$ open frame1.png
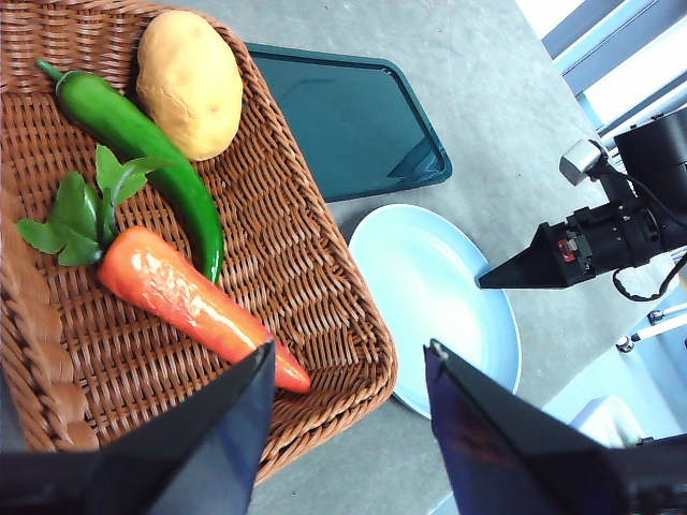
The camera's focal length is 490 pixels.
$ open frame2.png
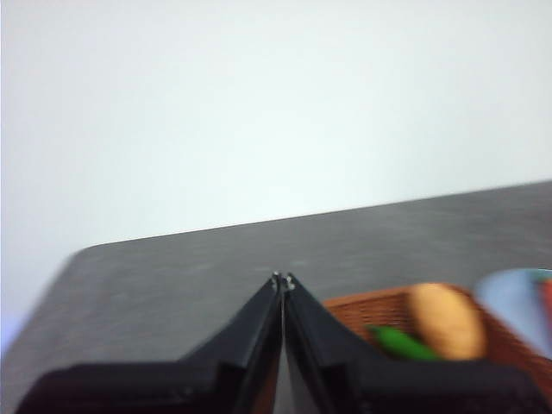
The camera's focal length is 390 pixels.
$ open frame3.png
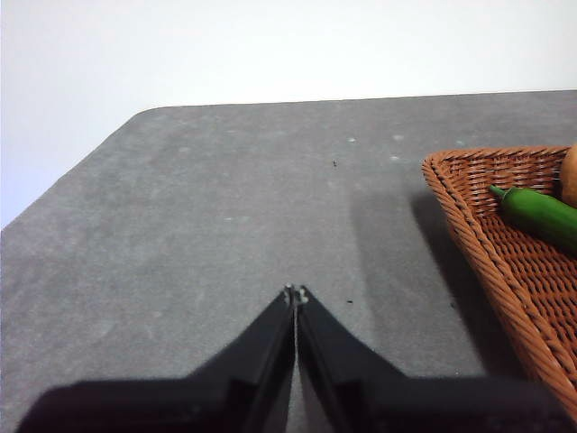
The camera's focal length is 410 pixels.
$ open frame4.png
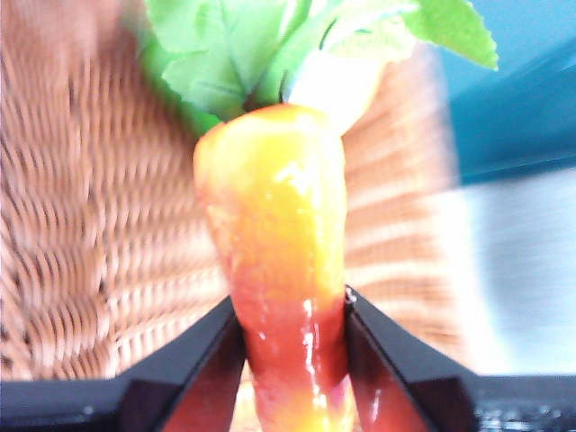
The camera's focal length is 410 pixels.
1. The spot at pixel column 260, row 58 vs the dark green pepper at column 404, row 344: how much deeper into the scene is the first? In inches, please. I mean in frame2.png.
Roughly 11.2 in farther from the camera.
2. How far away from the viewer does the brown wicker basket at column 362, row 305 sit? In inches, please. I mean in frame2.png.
Roughly 18.8 in from the viewpoint.
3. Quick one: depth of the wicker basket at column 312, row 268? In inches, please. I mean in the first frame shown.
Maybe 13.0 in.
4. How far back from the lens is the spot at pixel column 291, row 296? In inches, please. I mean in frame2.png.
Looks like 4.4 in.
